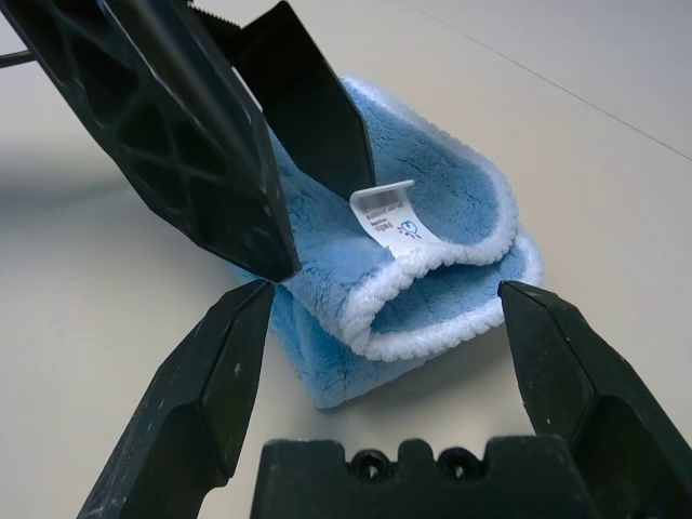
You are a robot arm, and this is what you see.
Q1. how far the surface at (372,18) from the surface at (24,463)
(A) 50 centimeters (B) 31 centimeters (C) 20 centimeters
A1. A

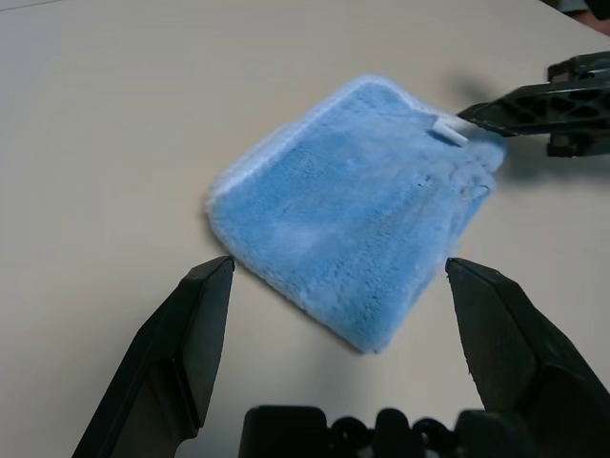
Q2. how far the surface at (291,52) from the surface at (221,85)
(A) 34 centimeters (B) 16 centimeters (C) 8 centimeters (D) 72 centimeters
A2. C

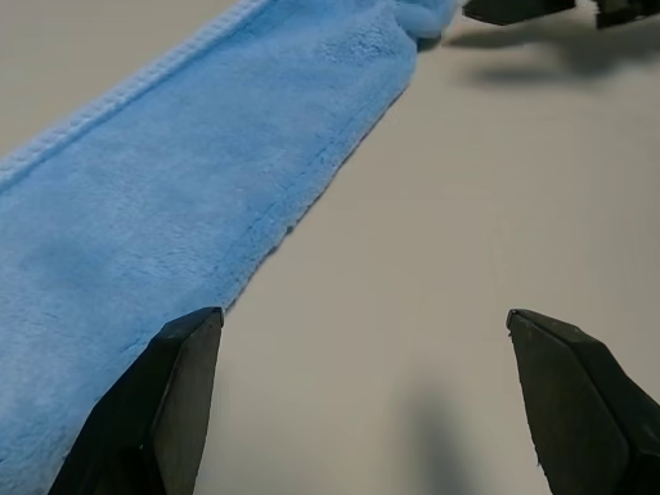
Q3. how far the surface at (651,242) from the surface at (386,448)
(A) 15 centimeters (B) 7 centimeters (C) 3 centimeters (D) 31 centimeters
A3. A

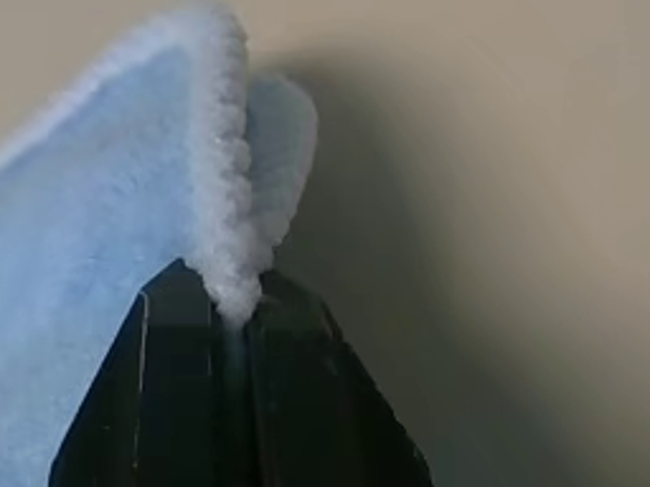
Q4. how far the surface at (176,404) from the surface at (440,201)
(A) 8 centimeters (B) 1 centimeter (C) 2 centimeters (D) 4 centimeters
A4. A

